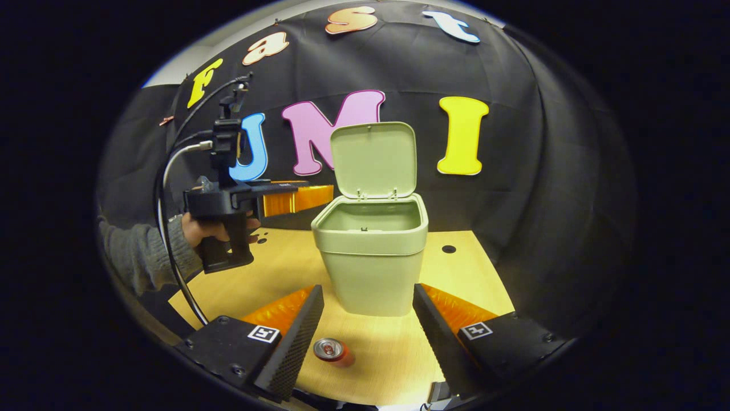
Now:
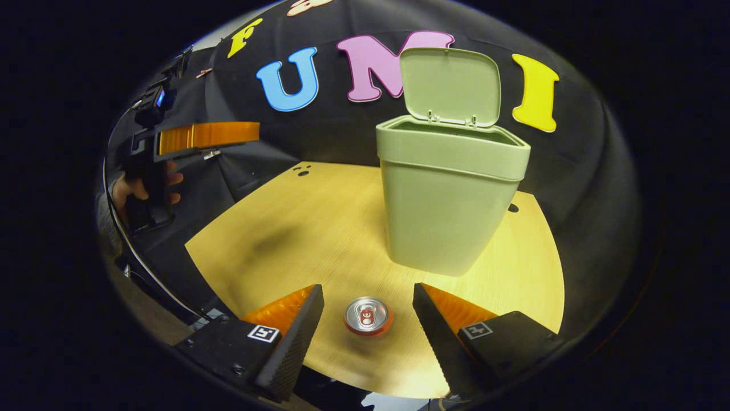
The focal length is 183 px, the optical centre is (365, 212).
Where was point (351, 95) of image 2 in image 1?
[296, 169]
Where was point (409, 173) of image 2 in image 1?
[340, 258]
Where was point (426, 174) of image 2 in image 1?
[351, 258]
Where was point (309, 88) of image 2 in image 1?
[260, 159]
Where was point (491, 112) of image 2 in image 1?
[409, 182]
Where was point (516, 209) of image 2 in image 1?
[453, 249]
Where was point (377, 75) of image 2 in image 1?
[317, 148]
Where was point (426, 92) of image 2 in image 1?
[355, 172]
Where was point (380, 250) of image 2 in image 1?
[336, 306]
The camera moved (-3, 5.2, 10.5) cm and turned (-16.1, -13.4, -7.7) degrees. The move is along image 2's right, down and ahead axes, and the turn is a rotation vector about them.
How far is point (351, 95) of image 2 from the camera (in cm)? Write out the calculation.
In image 1: (296, 169)
Lens distortion: too large to triangulate
Depth ≈ 47.6 cm
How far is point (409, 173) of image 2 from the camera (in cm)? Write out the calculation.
In image 1: (340, 258)
Lens distortion: too large to triangulate
Depth ≈ 21.3 cm
